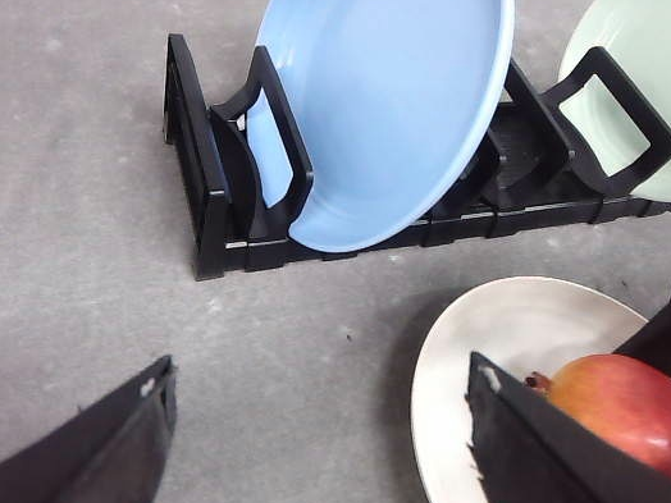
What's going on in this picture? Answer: A gripper's dark fingers reach over a grey surface where a reddish fruit sits on an off-white plate, with more plates standing in a black rack behind.
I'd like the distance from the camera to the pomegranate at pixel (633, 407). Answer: 0.269 m.
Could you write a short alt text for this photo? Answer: A black rack holding pale blue and pale green plates stands on a grey surface, near a cream plate with a red and yellow fruit.
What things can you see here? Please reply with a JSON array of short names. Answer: ["black dish rack", "light blue plate", "pale green plate", "cream plate", "red and yellow fruit", "black gripper fingers", "grey surface"]
